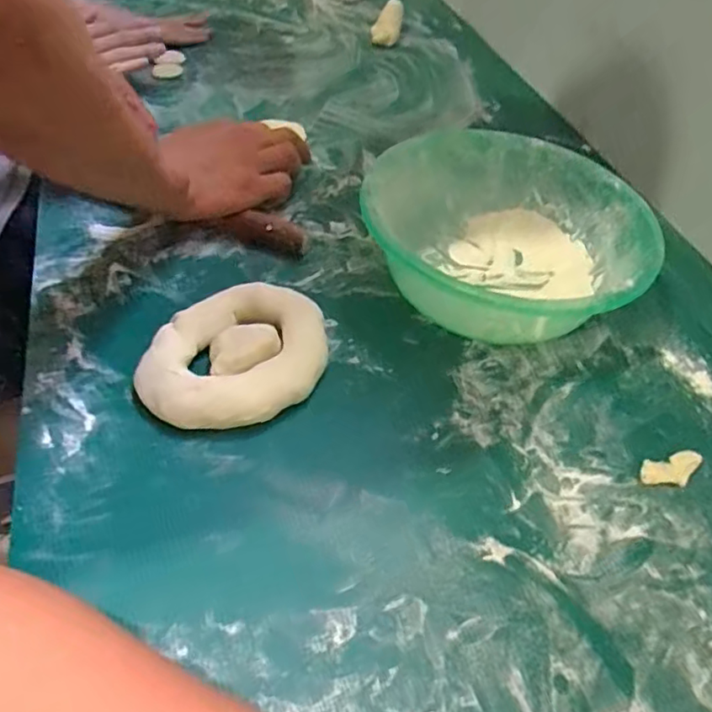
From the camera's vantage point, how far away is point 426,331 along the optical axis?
0.481 m

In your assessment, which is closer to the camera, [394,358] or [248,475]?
[248,475]

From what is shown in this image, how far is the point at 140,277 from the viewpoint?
494 millimetres

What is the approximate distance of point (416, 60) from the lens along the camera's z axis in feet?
2.753

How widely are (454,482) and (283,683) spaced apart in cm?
15.7

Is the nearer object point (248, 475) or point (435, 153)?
point (248, 475)

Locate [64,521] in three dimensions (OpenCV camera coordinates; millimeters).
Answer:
(-172, 97, 348)

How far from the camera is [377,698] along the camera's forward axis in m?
0.301

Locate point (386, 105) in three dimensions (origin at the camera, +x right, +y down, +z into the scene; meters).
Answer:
(0.039, -0.319, 0.755)

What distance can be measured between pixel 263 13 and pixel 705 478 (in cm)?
87.1

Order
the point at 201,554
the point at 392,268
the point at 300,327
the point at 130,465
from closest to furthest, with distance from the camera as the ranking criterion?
the point at 201,554
the point at 130,465
the point at 300,327
the point at 392,268

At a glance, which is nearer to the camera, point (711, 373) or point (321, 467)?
point (321, 467)

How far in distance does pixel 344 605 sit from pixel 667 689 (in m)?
0.177

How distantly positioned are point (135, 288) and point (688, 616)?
45.0 centimetres

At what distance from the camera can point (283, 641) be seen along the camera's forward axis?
315mm

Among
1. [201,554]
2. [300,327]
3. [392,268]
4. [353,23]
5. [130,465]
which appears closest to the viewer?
[201,554]

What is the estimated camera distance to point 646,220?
46.9 centimetres

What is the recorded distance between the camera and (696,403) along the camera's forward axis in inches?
17.67

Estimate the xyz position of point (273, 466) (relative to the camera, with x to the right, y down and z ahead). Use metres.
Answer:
(-0.054, 0.072, 0.385)

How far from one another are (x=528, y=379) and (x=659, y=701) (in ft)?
0.712

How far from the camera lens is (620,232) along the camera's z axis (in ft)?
1.615

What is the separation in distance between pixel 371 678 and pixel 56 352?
0.310 meters

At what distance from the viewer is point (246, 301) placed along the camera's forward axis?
44.1 cm
